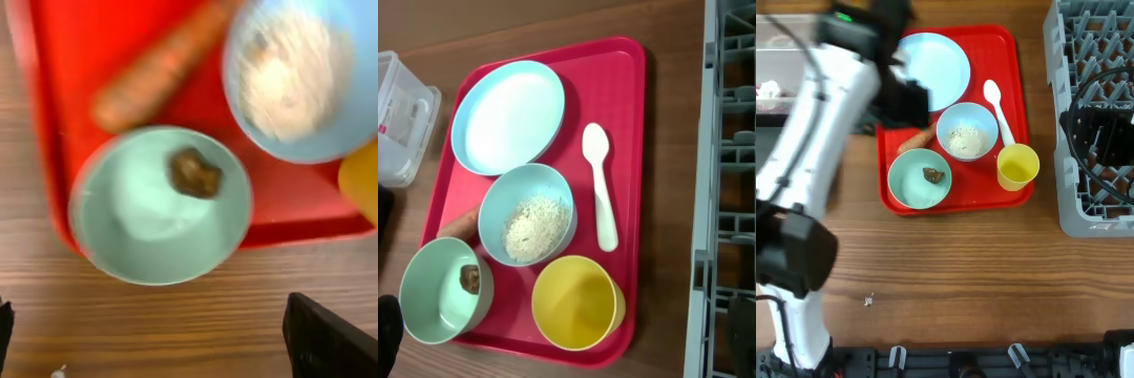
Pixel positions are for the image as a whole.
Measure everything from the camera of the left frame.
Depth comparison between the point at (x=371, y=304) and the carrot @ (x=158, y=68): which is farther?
The point at (x=371, y=304)

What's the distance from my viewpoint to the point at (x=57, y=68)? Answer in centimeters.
21.7 cm

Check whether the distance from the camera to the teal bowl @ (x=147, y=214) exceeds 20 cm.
Yes

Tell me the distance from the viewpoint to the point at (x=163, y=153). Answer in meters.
0.243 m

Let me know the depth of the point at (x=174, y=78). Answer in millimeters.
208 mm

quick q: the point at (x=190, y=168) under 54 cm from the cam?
Yes

